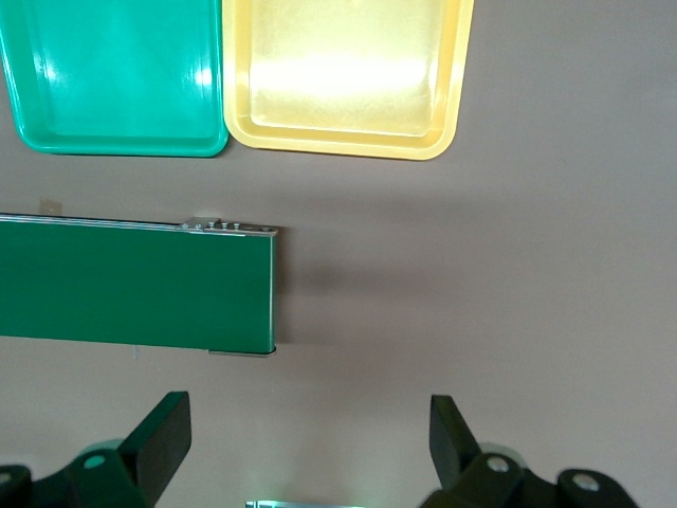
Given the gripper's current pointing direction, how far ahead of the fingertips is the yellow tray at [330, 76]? 340 millimeters
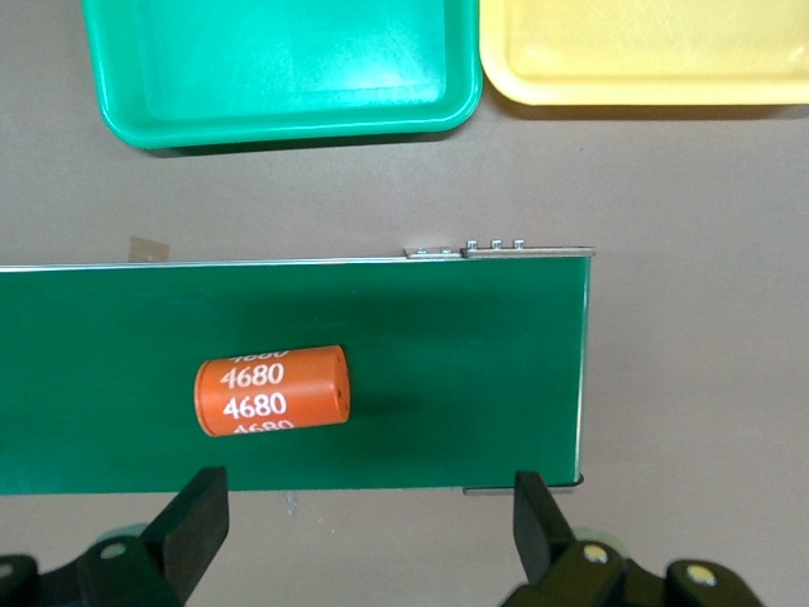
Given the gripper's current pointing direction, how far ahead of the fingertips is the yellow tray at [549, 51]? 194 millimeters
